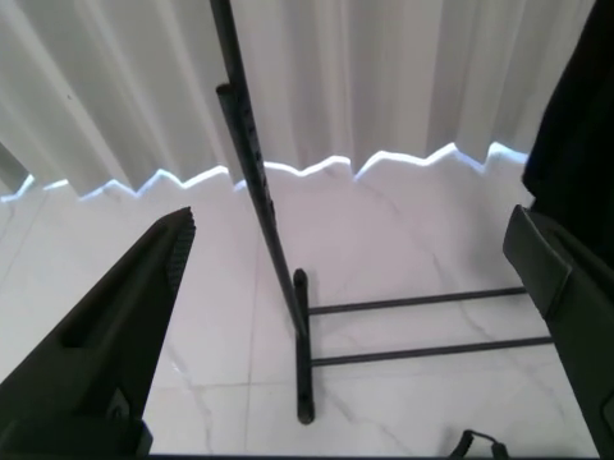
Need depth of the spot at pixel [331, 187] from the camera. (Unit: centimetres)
134.1 centimetres.
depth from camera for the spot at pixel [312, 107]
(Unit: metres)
1.241 metres.
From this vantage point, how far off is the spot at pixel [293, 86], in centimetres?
117.1 centimetres.
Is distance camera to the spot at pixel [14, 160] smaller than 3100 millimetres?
Yes.
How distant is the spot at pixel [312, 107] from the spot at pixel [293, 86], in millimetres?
97 millimetres.
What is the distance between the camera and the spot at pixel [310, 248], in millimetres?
1211 millimetres.
